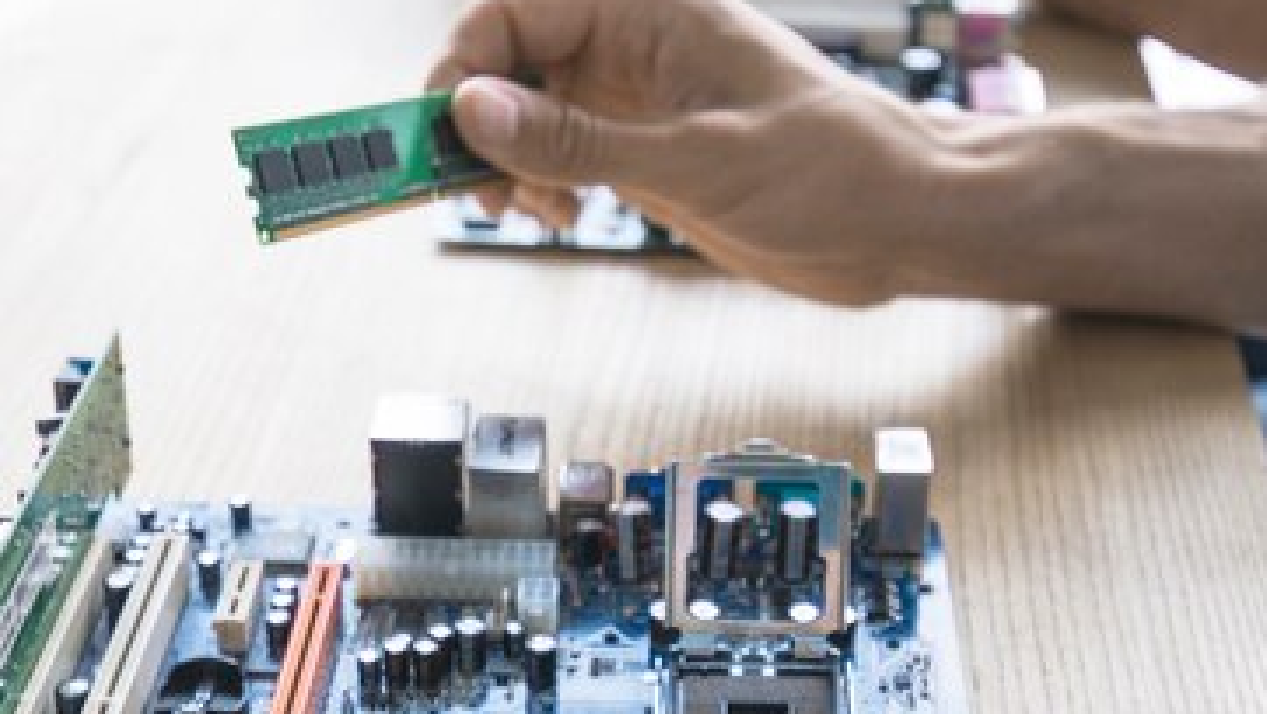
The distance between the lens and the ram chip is 91 cm.
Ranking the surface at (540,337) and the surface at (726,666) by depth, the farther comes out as the surface at (540,337).
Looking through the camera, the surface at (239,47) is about 111 cm away.
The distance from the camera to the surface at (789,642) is 85 cm.
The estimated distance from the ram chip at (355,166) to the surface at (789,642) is 19 cm.
